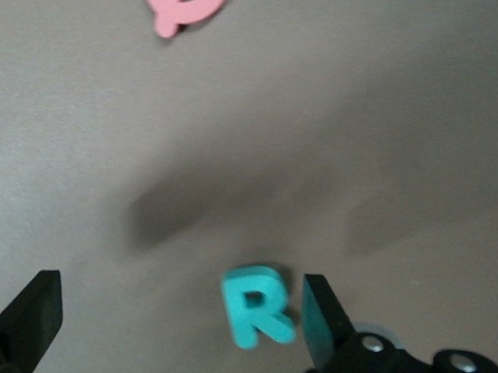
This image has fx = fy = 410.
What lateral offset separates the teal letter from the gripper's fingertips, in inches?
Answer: 1.1 inches right.
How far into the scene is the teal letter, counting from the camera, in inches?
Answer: Roughly 6.7 inches.
